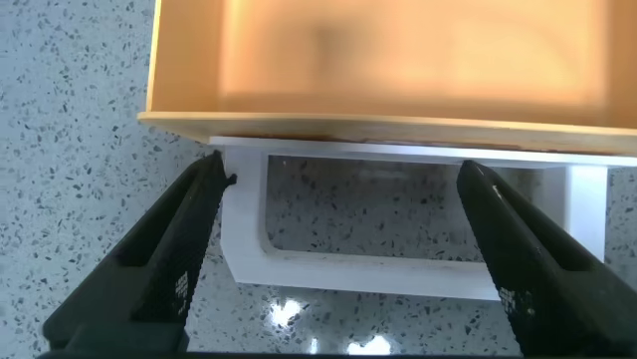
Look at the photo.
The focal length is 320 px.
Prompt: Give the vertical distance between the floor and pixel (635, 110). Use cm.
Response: Roughly 3.4 centimetres.

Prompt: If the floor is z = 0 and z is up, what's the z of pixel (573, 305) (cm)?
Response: Roughly 9.5 centimetres.

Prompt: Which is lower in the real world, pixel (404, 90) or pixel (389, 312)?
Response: Pixel (389, 312).

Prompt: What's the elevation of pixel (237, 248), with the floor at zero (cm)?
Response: Roughly 2.6 centimetres.

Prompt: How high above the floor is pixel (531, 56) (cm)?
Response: Roughly 2.4 centimetres.

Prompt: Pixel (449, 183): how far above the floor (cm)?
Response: Roughly 0.0 centimetres.

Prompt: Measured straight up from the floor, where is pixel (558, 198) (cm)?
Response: Roughly 2.5 centimetres.

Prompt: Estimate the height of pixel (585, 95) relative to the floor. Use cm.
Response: Roughly 2.5 centimetres.

